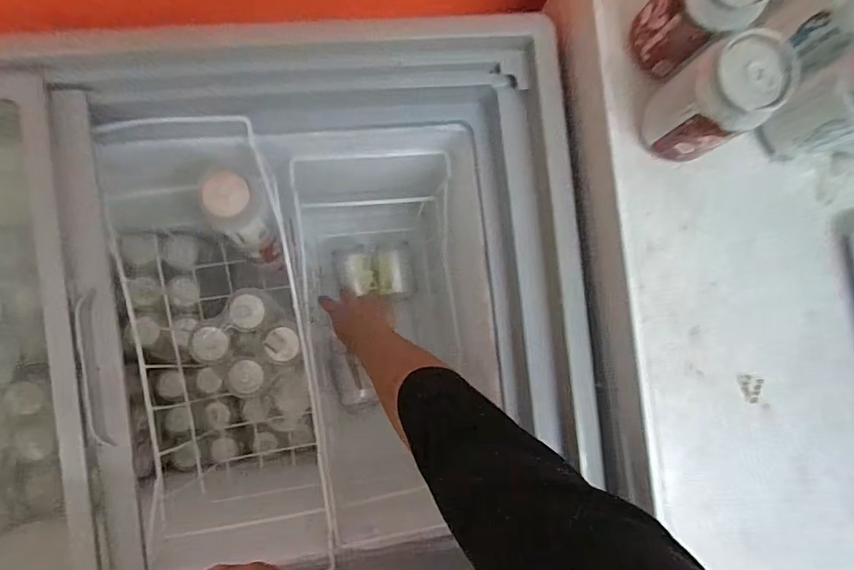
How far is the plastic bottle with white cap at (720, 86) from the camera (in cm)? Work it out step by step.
Edges: (651, 153), (787, 41)
Real size ~ 13.4 cm
Size in pixels = sqrt((787 - 651)**2 + (153 - 41)**2) = 176 px
Focal length ~ 490 px
Depth = focal length * real size / size in pixels = 490 * 13.4 / 176 = 37.3 cm
